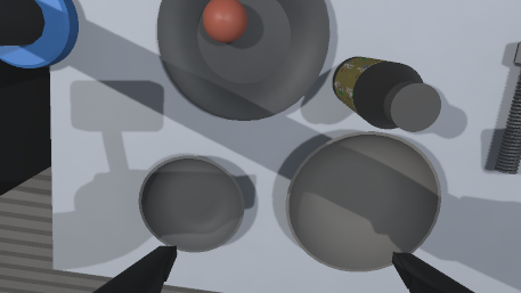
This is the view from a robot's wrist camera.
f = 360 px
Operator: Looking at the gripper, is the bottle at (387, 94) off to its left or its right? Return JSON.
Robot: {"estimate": "right"}
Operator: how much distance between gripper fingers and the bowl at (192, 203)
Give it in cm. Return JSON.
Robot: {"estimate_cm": 25.5}
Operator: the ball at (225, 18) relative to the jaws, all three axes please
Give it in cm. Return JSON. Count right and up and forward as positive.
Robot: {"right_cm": -4.2, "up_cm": 10.4, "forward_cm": 18.3}
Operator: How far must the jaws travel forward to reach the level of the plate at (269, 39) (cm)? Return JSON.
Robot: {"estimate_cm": 22.3}
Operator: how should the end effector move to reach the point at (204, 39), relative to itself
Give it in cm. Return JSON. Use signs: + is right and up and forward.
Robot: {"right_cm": -6.7, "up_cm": 8.8, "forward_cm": 22.3}
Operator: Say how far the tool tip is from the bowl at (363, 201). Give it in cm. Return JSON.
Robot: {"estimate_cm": 25.7}
